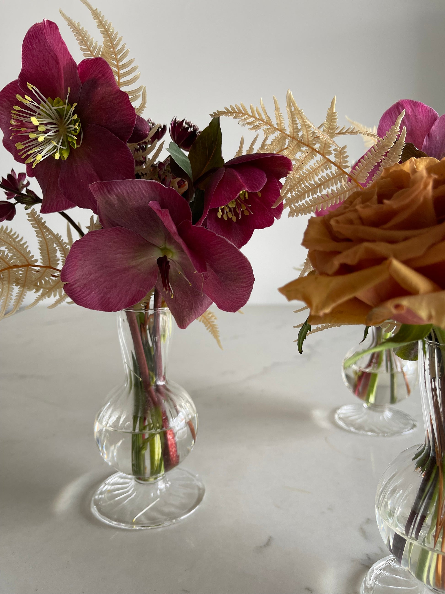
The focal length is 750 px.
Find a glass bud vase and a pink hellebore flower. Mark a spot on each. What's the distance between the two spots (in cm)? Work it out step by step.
Glass bud vase: pixel (146, 432), depth: about 37.0 cm
Pink hellebore flower: pixel (153, 256), depth: about 32.2 cm
Offset in the image plane: about 8.5 cm
Depth offset = 37.0 - 32.2 = 4.8 cm
Total distance = sqrt(offset in the image plane^2 + depth offset^2) = sqrt(8.5^2 + 4.8^2) = 9.8 cm
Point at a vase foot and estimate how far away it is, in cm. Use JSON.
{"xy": [147, 500], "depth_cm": 39.0}
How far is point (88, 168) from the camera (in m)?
0.31
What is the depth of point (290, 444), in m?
0.45
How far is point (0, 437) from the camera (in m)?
0.46
